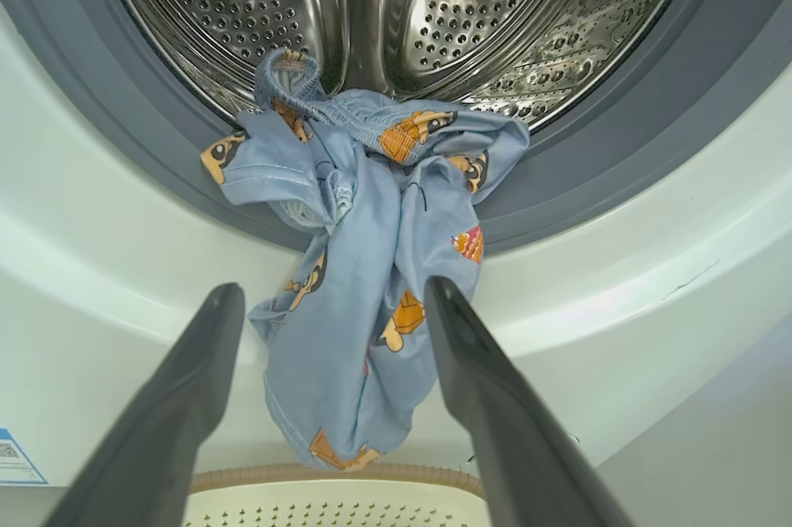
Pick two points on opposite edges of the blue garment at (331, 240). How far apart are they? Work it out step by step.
Physical size ≈ 18.6 cm
Edge pixels: (270, 409), (384, 95)
Apparent size = sqrt((384 - 270)^2 + (409 - 95)^2) = 334 px
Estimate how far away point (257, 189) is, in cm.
18.3
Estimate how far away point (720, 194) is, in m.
0.24
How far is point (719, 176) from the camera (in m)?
0.23
